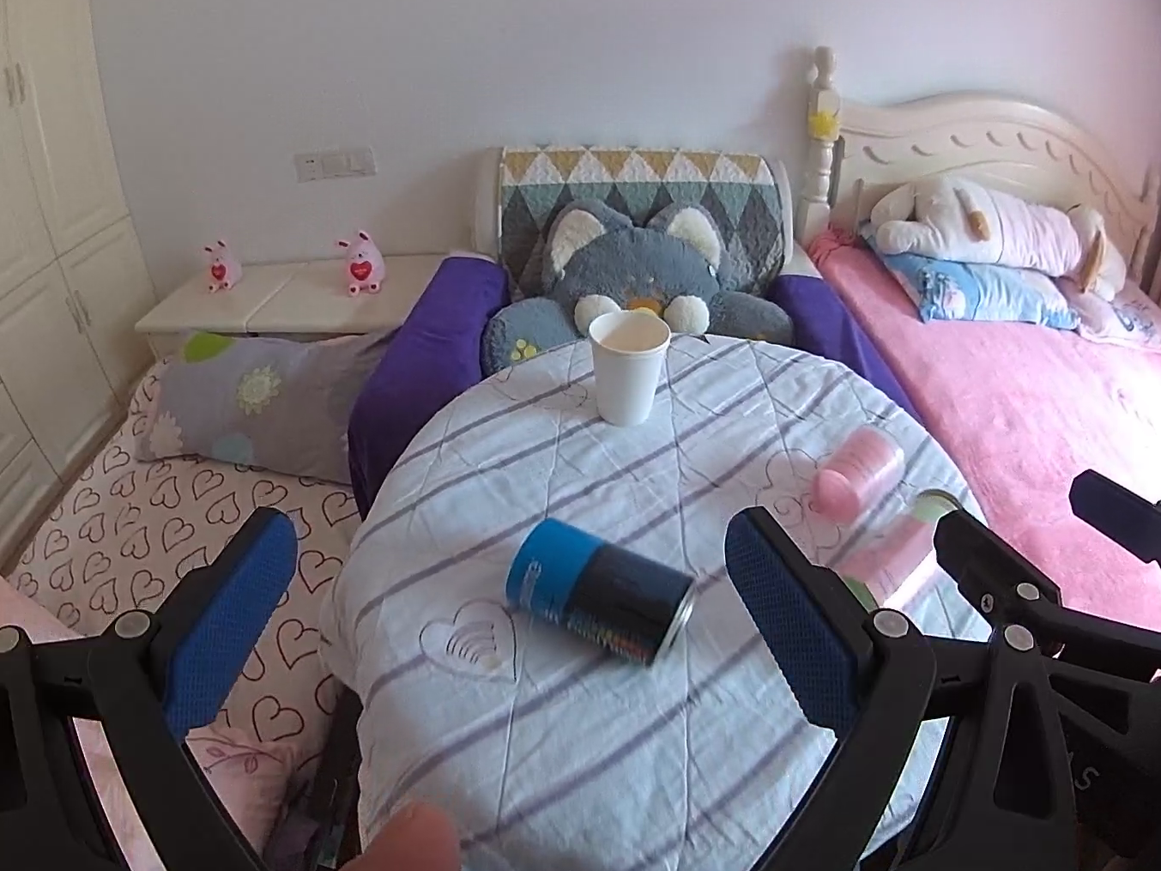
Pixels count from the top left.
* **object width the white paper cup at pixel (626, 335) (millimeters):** 60
